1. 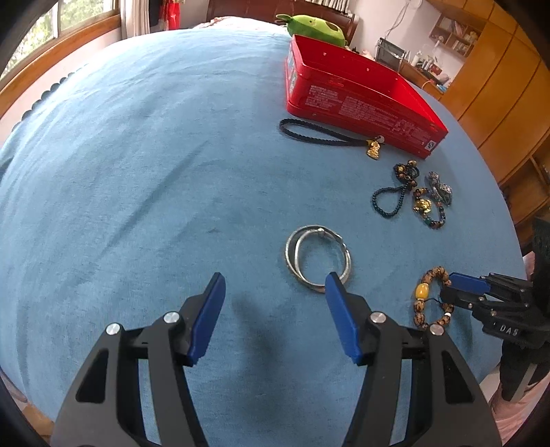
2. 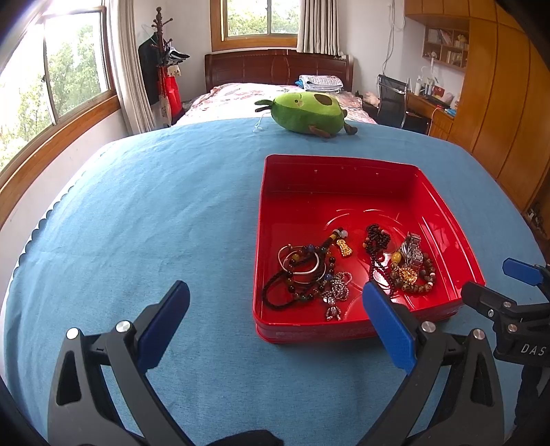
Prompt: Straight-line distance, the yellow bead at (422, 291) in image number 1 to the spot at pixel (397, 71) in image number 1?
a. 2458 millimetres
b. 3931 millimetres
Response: a

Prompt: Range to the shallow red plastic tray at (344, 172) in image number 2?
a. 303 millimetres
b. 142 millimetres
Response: a

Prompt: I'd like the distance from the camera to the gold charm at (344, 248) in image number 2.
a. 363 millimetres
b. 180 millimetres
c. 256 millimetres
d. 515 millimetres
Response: c

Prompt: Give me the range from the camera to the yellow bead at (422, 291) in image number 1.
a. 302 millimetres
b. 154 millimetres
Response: b

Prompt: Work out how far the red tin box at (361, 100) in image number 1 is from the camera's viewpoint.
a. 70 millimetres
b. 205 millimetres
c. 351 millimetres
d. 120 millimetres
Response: b

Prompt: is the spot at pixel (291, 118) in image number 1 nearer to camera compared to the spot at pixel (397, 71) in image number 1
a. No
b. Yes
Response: b

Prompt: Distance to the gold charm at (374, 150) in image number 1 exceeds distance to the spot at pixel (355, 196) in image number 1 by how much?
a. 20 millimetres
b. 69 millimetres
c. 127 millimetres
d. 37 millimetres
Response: d

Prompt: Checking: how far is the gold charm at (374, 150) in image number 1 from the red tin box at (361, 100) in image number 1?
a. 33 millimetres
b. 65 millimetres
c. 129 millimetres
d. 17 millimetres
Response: b

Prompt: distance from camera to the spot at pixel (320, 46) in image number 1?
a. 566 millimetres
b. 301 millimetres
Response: b

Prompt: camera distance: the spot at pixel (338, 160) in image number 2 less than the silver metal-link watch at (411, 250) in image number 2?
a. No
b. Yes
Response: a

